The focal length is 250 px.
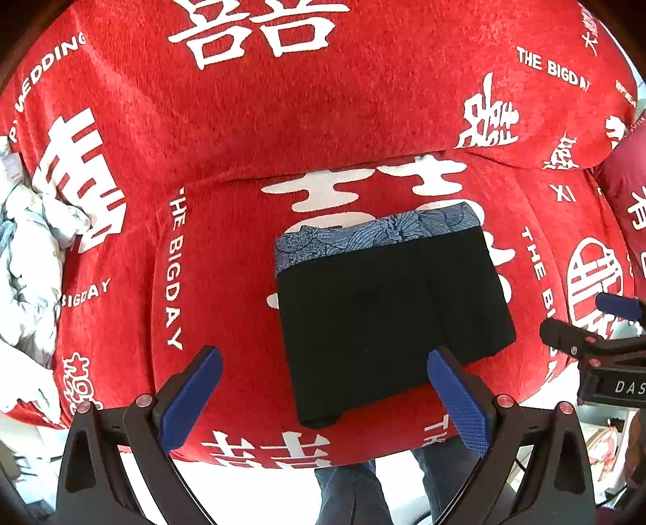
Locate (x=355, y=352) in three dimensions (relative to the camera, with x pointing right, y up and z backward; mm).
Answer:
(36, -88, -270)

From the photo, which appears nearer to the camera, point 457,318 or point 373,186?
point 457,318

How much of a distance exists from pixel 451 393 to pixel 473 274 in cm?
23.8

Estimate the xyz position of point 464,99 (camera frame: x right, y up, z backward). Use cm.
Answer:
(24.0, 29.8, -29.6)

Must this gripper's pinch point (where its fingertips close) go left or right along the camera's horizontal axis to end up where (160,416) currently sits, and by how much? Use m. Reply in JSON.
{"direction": "left", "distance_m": 0.053}

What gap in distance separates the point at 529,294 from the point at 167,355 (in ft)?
1.962

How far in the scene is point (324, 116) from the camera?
31.4 centimetres

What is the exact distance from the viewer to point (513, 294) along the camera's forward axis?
12.61 inches

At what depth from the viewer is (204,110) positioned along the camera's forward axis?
0.278m

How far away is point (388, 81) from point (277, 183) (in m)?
0.242

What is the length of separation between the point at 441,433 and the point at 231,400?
312 mm

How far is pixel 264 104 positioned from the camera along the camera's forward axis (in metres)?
0.287

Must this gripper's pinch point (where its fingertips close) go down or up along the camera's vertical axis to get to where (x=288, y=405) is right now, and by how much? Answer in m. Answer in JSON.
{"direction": "down", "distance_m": 0.135}

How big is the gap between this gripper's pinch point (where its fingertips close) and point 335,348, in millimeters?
150

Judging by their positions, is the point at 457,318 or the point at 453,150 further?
the point at 453,150

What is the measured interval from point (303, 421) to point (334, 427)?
7.3cm

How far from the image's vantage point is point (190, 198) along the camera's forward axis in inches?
15.35

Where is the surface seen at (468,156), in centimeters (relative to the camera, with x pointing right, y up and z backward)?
(30.6, 24.7, -41.7)

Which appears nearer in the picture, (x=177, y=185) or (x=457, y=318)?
(x=457, y=318)

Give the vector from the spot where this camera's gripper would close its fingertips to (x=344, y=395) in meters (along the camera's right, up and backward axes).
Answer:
(0.024, -0.099, -0.119)

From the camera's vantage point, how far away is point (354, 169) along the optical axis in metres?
0.397

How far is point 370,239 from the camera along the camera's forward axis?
281 millimetres

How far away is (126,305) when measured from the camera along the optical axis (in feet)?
1.112

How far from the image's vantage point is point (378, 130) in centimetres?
34.0

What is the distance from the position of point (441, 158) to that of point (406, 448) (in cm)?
51.3
